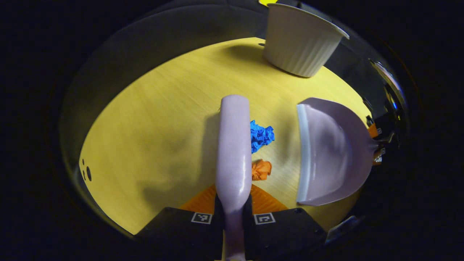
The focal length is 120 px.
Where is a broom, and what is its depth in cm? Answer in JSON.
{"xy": [233, 144], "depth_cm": 11.4}
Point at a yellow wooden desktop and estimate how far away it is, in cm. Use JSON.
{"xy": [152, 119], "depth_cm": 17.8}
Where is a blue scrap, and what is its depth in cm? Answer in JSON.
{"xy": [262, 134], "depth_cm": 15.9}
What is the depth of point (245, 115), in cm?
13.2
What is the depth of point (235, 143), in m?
0.115
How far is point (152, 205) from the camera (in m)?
0.124
